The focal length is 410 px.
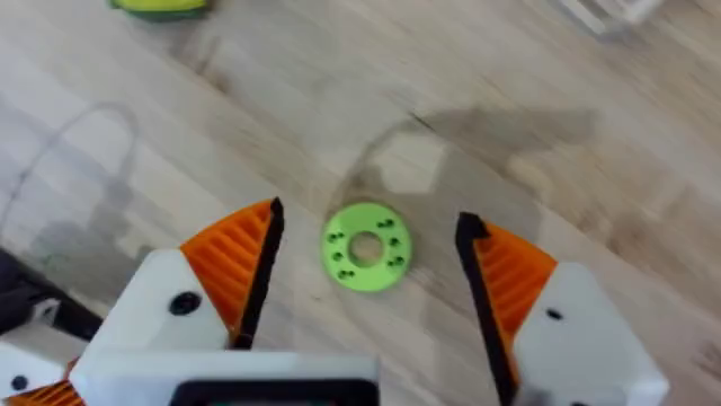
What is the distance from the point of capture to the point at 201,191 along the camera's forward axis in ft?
1.42

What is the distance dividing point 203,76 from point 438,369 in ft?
1.26

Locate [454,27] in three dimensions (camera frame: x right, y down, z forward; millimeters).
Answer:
(83, -157, 383)

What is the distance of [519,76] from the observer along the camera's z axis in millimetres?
382

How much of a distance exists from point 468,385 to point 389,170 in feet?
0.78

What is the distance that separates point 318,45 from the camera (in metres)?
0.40

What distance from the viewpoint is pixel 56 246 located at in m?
0.46

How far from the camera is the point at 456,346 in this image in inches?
16.68

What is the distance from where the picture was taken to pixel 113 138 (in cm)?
43.5

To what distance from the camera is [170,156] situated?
431 mm

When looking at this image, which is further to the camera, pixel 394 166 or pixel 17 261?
pixel 17 261

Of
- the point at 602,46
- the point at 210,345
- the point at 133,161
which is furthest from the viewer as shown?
the point at 133,161

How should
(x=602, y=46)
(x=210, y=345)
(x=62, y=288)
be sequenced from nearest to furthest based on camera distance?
1. (x=210, y=345)
2. (x=602, y=46)
3. (x=62, y=288)

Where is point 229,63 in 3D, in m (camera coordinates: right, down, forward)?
(-0.136, -0.133, 0.411)

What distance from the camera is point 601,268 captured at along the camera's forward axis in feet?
1.30

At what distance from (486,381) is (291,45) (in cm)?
39.2

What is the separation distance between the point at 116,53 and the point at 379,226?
1.055 feet

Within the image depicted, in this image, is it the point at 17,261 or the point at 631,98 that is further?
the point at 17,261

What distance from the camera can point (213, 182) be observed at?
1.408 ft

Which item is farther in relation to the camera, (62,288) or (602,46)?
(62,288)

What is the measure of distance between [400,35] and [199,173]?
24.5cm

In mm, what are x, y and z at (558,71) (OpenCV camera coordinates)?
(177, -115, 378)

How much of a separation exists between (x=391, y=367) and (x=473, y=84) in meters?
0.30
